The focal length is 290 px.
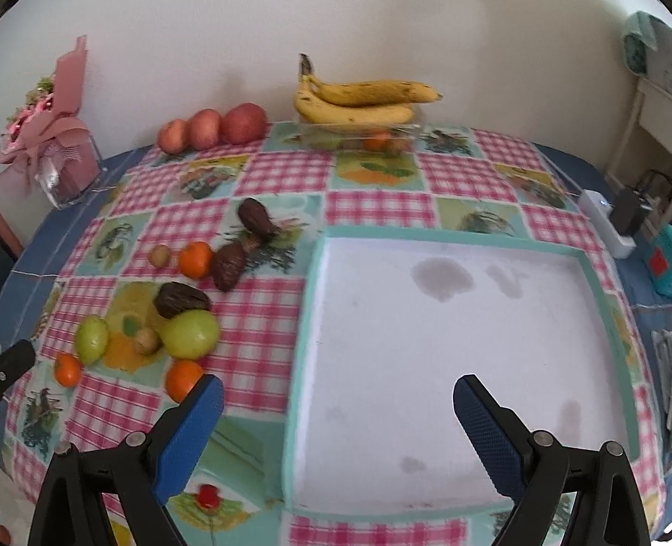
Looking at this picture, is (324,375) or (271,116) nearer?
(324,375)

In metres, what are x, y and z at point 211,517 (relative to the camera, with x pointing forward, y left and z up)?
(0.139, 0.089, -0.170)

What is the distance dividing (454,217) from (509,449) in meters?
0.284

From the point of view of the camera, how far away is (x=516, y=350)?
0.207m

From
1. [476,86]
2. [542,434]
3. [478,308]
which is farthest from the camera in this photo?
[476,86]

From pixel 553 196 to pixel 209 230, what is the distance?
472 millimetres

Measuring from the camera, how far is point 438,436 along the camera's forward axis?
17.3 cm

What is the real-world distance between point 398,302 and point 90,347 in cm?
29.8

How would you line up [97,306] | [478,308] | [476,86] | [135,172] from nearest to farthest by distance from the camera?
[478,308], [97,306], [476,86], [135,172]

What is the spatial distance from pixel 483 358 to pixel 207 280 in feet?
0.866

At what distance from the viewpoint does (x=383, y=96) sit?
14.35 inches

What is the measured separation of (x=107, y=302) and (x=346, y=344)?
28.1 cm

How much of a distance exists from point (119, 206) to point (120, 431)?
36.9 cm

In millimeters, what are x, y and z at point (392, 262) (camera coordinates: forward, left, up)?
(271, -53, 10)

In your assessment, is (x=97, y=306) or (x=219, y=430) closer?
(x=219, y=430)

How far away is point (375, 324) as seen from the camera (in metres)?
0.232

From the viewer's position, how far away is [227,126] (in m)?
0.429

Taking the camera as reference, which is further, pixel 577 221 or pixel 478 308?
pixel 577 221

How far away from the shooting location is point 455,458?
6.36 inches

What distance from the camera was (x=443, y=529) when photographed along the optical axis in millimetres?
130

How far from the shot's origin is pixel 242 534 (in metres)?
0.132

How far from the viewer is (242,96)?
471 mm

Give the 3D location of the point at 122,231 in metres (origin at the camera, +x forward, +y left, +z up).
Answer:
(0.341, 0.310, 0.067)
